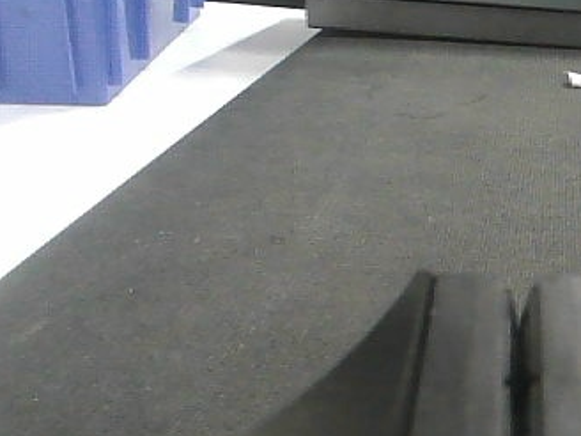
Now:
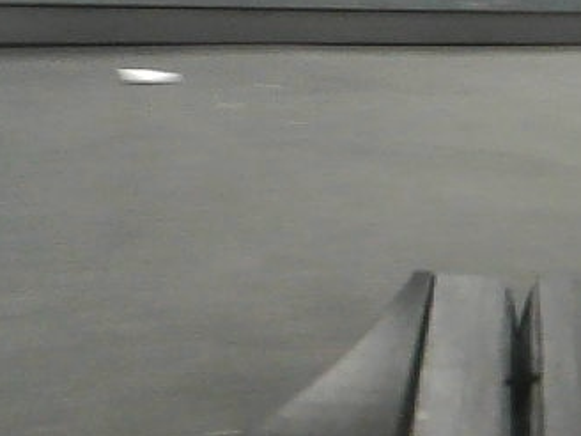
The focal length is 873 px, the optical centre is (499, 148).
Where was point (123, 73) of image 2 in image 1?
[561, 75]
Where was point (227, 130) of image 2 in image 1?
out of view
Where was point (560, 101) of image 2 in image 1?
out of view
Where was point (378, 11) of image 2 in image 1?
out of view
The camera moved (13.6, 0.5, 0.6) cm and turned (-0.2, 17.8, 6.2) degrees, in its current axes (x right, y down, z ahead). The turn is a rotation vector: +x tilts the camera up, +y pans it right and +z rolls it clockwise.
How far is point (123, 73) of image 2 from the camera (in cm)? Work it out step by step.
In image 1: (561, 75)
Lens distortion: small
Without the rotation = (561, 75) rotated by (0.2, -17.8, -6.2) degrees = (277, 78)
Parallax in x = 277 - 123 = 154 px
Pixels from centre = 277 - 499 = -222 px
Depth = (focal length * move right - pixels from centre * move ahead) / parallax = (873 * 13.6 - (-222) * 0.6) / 154 = (11872.8 - (-133.2)) / 154 = 12006 / 154 = 78.0 cm
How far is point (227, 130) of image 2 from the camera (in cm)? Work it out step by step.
In image 1: out of view, so can't triangulate
Depth: about 66.9 cm
